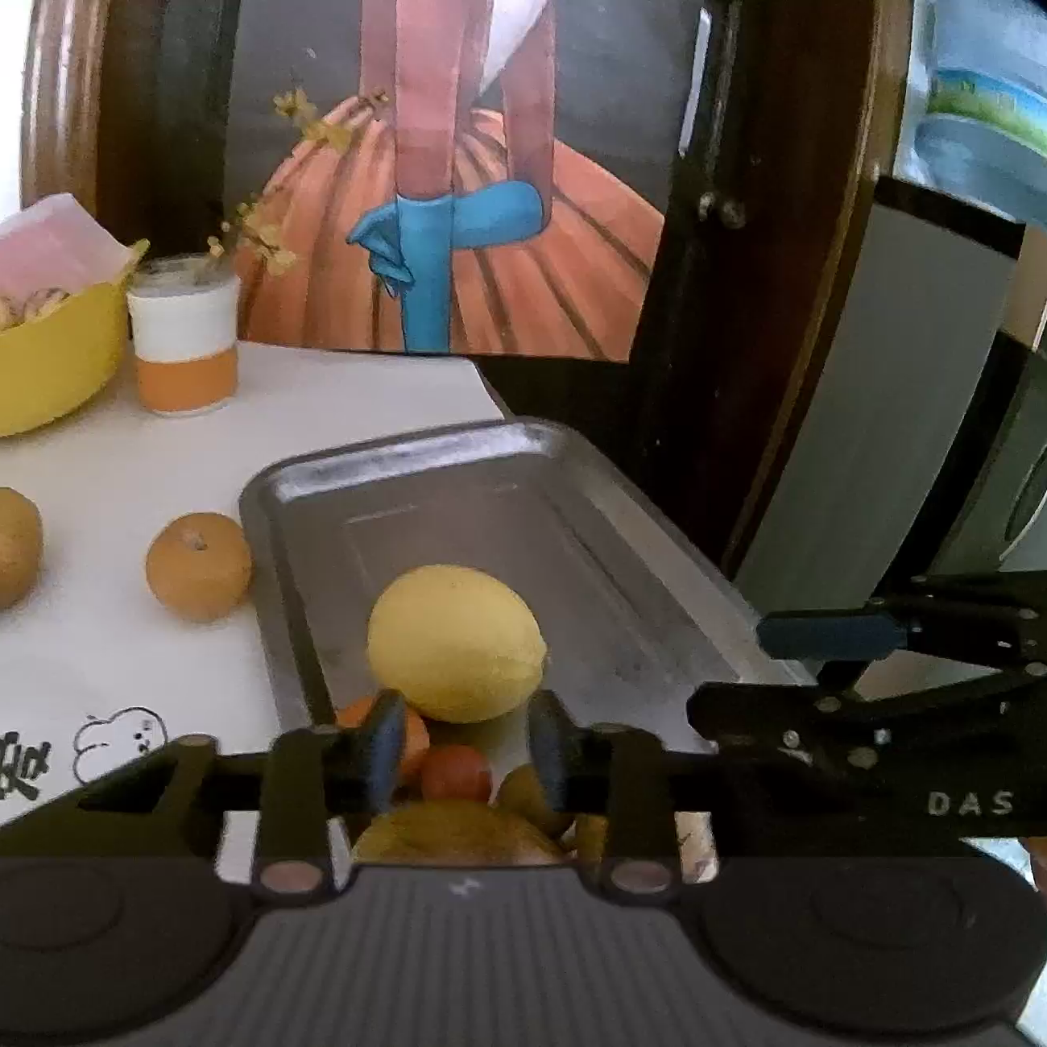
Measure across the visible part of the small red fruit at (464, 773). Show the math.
True size: about 2.4 cm
Edges: (419, 771), (491, 775)
Apparent size = sqrt((491 - 419)^2 + (775 - 771)^2) = 72 px
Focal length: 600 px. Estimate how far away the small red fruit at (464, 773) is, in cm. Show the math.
Depth = focal length * true size / apparent size = 600 * 2.4 / 72 = 20.0 cm
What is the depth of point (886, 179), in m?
0.473
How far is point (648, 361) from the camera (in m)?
0.887
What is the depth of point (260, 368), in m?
0.470
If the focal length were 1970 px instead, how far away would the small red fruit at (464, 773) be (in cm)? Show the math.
Depth = focal length * true size / apparent size = 1970 * 2.4 / 72 = 65.7 cm
